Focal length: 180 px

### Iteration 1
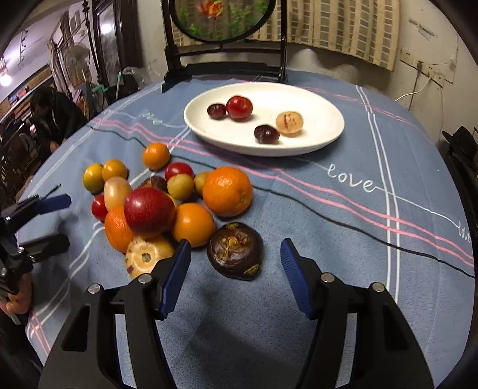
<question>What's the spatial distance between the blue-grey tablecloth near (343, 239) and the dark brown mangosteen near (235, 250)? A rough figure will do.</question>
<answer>Around 10 centimetres</answer>

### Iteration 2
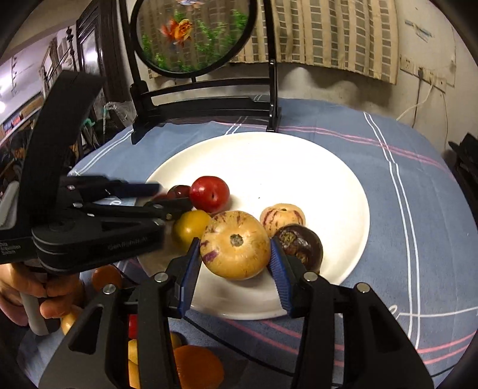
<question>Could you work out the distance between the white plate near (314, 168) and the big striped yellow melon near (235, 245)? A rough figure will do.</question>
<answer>Around 16 centimetres</answer>
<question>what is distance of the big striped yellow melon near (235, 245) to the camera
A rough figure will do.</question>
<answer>Around 10 centimetres</answer>
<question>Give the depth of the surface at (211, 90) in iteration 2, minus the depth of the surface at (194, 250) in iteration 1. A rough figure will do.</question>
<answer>83 centimetres</answer>
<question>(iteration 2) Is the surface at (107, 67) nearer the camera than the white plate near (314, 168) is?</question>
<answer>No</answer>
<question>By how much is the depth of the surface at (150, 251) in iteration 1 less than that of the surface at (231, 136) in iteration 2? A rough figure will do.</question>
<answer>15 centimetres</answer>
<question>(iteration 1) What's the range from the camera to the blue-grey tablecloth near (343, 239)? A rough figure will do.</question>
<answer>Around 14 centimetres</answer>
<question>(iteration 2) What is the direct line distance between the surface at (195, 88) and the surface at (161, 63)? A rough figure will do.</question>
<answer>Around 11 centimetres</answer>
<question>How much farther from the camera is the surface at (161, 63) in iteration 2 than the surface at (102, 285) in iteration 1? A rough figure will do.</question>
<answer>18 centimetres</answer>
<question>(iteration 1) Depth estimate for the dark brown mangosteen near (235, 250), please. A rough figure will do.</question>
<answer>Around 13 centimetres</answer>
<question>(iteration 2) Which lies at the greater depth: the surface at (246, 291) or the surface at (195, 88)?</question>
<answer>The surface at (195, 88)</answer>
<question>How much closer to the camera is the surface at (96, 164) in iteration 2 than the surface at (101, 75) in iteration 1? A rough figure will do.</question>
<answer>83 centimetres</answer>
